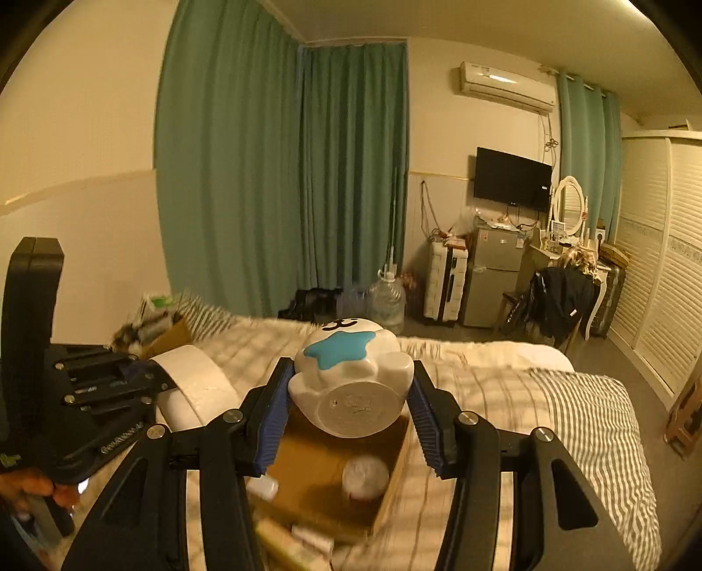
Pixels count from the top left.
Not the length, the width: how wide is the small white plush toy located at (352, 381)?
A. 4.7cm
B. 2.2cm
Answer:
A.
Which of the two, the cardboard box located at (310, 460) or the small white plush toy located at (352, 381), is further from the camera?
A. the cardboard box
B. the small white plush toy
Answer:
A.
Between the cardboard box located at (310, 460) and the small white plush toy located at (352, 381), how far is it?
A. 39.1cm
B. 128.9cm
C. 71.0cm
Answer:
A.
